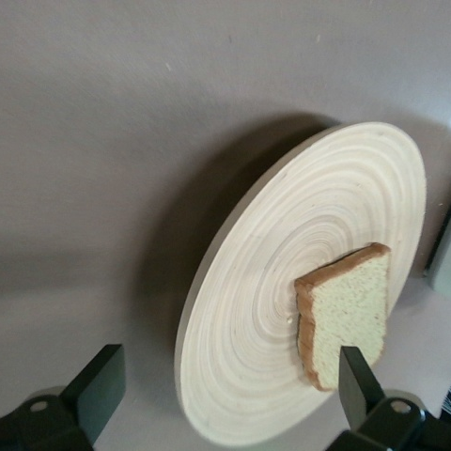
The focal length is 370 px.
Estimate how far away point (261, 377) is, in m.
0.328
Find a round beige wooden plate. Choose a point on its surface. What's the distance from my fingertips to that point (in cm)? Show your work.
Where the fingertips would meet: pixel (231, 367), depth ≈ 16.4 cm
Round beige wooden plate: pixel (347, 190), depth ≈ 30.8 cm
Ahead = object depth - fingertip depth = 30.8 - 16.4 = 14.4 cm
Right of the fingertips ≈ 8.9 cm
Down from the fingertips ≈ -9.5 cm
Straight-line distance = √(ahead² + right² + down²) = √(14.4² + 8.9² + (-9.5)²) = 19.4 cm
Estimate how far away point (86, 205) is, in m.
0.193
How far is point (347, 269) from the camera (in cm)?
33.8
